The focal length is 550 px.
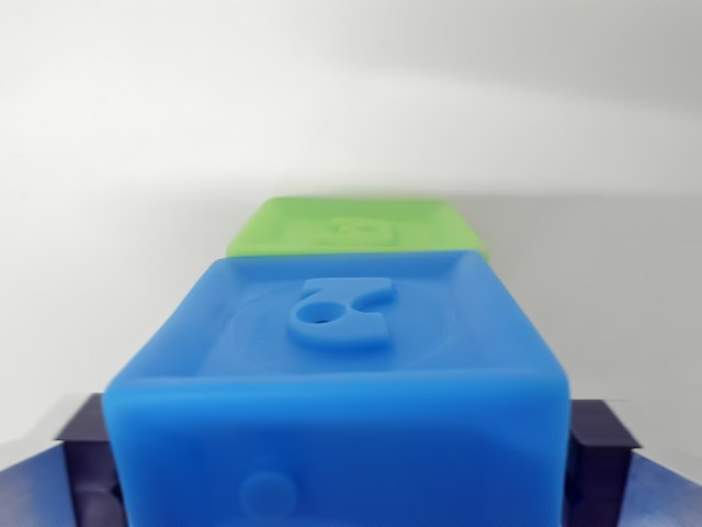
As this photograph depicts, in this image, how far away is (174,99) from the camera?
0.155m

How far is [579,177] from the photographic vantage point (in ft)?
0.527

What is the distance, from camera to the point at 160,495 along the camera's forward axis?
0.073 m

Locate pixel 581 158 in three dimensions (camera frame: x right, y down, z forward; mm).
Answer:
(63, -30, 159)

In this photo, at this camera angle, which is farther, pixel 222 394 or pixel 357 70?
pixel 357 70

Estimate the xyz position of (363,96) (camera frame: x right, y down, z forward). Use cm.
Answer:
(0.1, -4.7, 15.4)

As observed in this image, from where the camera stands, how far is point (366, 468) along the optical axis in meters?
0.072

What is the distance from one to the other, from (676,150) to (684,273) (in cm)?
3.7

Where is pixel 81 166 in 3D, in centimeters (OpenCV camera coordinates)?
(-7.9, -2.8, 16.0)

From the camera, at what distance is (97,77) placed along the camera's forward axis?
0.153 meters

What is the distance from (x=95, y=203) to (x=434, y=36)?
0.107 meters

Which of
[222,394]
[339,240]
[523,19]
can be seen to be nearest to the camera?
[222,394]

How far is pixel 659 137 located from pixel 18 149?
181 millimetres

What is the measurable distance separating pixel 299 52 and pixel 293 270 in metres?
0.073

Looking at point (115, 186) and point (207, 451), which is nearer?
point (207, 451)

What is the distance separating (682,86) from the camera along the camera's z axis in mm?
154

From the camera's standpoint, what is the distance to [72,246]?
16.6 cm

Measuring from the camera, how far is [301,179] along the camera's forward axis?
6.33 inches

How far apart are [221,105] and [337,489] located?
11.6 centimetres

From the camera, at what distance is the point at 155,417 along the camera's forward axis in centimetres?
6.9

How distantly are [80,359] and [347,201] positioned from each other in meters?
0.099

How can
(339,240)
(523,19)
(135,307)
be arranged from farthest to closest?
1. (135,307)
2. (523,19)
3. (339,240)
